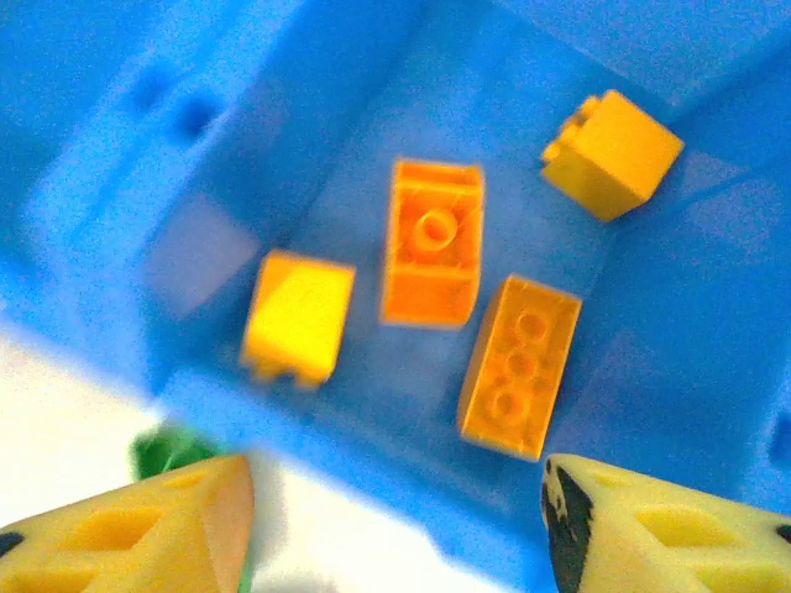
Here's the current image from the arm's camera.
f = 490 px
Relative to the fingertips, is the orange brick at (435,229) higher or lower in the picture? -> Higher
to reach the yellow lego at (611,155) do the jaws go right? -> Yes
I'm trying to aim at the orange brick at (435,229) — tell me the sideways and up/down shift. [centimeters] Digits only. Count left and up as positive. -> (-1.4, 1.8)
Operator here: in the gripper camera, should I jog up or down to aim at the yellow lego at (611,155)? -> up
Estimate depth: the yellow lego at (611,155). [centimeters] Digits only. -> 19.5
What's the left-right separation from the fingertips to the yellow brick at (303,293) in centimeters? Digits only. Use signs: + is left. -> 3.2
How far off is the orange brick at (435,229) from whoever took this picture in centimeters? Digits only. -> 17.3
